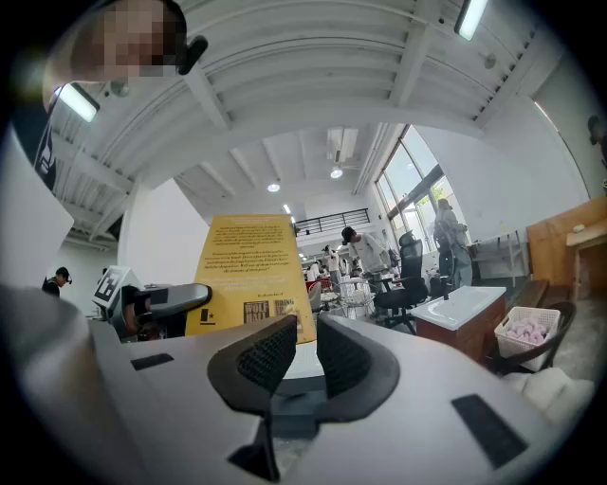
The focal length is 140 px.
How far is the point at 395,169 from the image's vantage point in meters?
4.784

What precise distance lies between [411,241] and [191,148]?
3.114m

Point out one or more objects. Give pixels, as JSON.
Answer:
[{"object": "printed cover", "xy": [249, 269]}]

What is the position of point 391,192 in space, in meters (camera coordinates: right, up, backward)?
(3.762, 2.381, -5.464)

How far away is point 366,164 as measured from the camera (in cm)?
529.9

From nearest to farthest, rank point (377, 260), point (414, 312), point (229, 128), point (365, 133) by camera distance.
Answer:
point (414, 312), point (229, 128), point (377, 260), point (365, 133)

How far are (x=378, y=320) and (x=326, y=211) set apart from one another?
6129 millimetres

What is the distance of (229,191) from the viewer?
645.8 cm

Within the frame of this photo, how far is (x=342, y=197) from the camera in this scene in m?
7.244

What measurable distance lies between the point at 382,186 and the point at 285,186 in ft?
15.819

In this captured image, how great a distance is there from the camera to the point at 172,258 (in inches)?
95.64

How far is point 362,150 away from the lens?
5.119 m

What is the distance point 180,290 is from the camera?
0.153 metres

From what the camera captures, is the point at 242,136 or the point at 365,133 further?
the point at 365,133

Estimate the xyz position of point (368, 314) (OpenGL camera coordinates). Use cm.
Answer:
(117.4, -126.5, -237.6)

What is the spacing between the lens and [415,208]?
4279 mm

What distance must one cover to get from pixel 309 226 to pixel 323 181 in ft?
8.354
